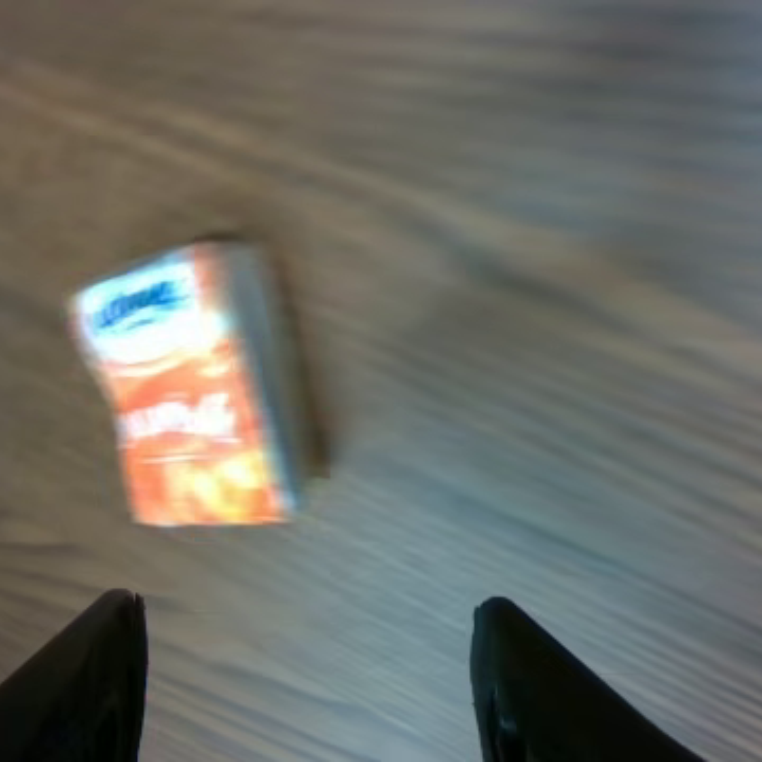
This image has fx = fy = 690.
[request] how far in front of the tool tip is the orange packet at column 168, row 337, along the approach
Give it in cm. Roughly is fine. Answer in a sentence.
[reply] Along where the gripper points, the separation between its tips and the orange packet at column 168, row 337 is 9 cm.
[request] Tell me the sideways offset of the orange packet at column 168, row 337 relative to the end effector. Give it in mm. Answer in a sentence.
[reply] Seen from the wrist camera, the orange packet at column 168, row 337 is offset from the fingertips by 40 mm to the left.
